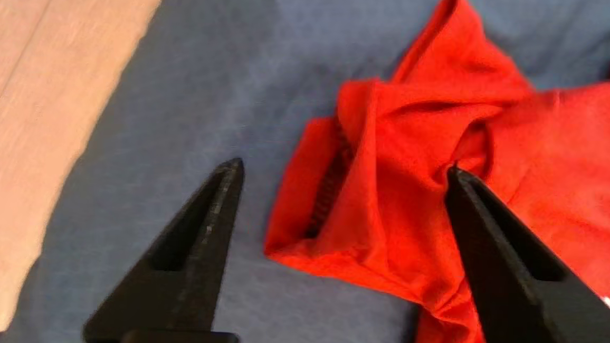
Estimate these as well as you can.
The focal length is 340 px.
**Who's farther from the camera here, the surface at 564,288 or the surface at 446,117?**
The surface at 446,117

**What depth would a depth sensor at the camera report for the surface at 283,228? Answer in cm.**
Roughly 12.9 cm

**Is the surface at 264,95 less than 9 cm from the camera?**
No

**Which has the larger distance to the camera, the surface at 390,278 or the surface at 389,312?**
The surface at 389,312

